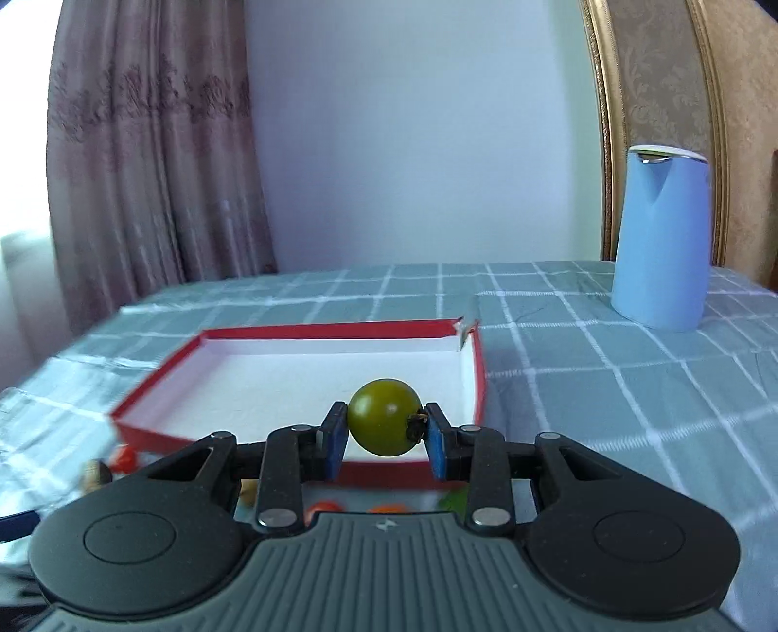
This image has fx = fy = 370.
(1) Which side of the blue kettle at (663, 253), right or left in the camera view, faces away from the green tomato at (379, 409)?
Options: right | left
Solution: right
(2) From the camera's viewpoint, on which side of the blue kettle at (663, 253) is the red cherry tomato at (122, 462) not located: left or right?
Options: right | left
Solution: right
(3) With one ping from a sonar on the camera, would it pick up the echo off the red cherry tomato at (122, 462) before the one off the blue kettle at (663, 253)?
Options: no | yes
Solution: yes
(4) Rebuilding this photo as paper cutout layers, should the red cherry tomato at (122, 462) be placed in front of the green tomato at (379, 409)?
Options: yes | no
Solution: no
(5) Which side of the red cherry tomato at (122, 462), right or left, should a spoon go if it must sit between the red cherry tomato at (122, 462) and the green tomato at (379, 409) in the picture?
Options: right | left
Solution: right
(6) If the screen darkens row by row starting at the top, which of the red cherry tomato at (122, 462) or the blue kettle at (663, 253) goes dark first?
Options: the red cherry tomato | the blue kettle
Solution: the blue kettle
